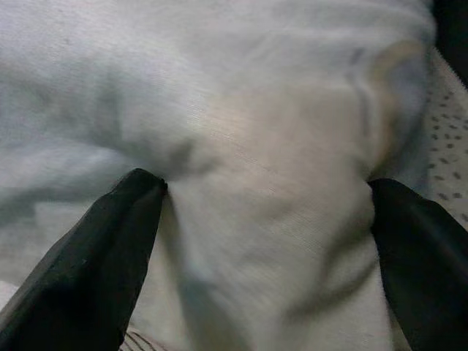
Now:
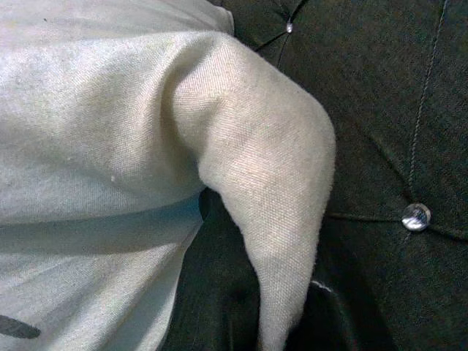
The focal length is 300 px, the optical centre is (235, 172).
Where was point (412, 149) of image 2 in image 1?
out of view
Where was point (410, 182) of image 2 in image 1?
out of view
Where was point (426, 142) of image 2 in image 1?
out of view
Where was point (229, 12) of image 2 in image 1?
out of view
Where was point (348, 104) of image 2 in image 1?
out of view
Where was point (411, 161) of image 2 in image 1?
out of view
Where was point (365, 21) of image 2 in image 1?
out of view
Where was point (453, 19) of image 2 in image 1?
out of view
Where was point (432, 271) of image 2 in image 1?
out of view
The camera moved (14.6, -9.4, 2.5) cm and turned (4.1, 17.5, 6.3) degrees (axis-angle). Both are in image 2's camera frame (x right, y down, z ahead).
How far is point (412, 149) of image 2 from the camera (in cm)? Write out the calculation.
Match in image 1: out of view, so can't triangulate
Depth ~ 20.2 cm
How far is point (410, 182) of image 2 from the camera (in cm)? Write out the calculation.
Match in image 1: out of view, so can't triangulate
Depth ~ 20.3 cm
